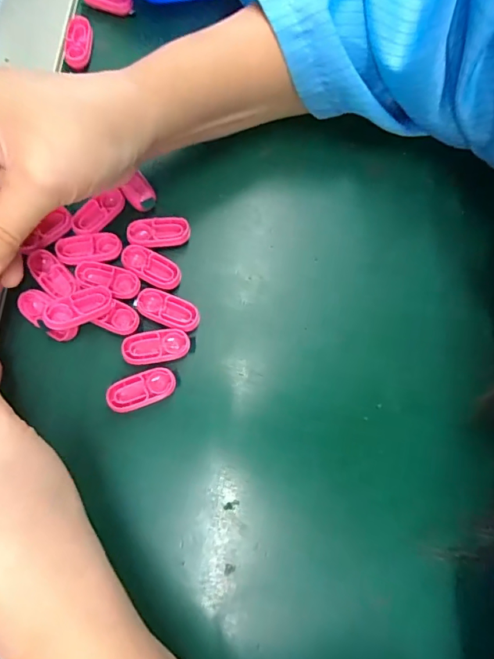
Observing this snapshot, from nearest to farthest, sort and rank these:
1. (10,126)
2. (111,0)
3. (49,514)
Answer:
(49,514)
(10,126)
(111,0)

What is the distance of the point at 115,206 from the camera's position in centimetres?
24.3

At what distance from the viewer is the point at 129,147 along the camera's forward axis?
188 mm

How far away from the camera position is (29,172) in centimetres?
16.5

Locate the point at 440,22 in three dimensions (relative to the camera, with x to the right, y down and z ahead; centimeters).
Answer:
(8.8, -14.1, 20.1)

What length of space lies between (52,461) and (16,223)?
0.308 ft

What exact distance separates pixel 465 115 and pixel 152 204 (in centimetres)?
17.8

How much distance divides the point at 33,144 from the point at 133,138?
42mm

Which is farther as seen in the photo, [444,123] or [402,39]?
[444,123]

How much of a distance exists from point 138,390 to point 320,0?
0.208 metres

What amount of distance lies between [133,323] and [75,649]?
0.453 feet

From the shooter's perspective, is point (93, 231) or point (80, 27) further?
point (80, 27)

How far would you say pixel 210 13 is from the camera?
294mm

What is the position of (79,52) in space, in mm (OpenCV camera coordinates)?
(-107, -176, 267)

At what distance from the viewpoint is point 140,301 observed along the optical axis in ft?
0.757

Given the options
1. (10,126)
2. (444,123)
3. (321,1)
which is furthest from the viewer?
(444,123)

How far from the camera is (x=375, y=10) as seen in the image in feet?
0.706

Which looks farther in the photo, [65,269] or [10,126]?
[65,269]

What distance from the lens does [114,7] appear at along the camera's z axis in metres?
0.281

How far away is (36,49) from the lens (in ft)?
0.988

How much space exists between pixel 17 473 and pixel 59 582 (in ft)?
0.116

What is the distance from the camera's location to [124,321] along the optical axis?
0.229m

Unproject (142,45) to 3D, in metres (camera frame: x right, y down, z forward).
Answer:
(-0.074, -0.197, 0.294)
